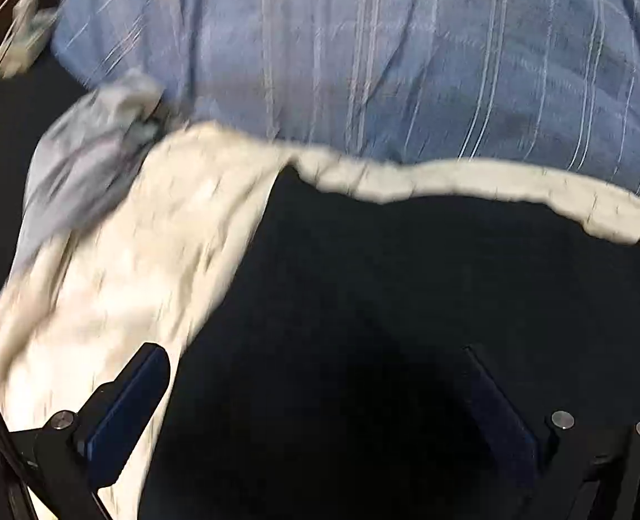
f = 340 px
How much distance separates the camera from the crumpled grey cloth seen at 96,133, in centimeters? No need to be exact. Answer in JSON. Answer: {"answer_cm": 28}
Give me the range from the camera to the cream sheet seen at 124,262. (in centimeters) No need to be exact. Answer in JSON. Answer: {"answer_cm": 22}
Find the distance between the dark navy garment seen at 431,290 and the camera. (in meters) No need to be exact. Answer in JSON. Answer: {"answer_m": 0.22}
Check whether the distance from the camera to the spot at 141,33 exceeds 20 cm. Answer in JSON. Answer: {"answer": true}
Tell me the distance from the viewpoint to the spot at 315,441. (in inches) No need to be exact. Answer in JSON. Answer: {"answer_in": 6}
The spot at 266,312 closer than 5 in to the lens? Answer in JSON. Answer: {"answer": false}
